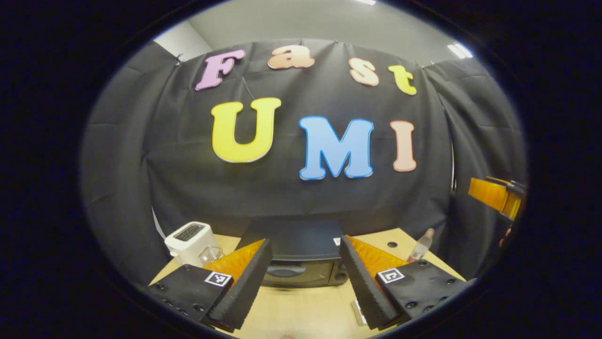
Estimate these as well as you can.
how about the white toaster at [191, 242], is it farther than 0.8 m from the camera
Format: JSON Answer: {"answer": false}
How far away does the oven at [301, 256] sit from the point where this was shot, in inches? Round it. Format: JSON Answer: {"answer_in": 14}
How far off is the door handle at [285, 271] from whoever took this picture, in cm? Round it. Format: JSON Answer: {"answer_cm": 31}
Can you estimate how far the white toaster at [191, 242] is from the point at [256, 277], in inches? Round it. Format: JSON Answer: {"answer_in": 20}
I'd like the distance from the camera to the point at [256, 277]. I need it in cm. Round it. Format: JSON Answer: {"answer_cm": 9}
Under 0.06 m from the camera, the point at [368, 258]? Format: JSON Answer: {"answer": false}
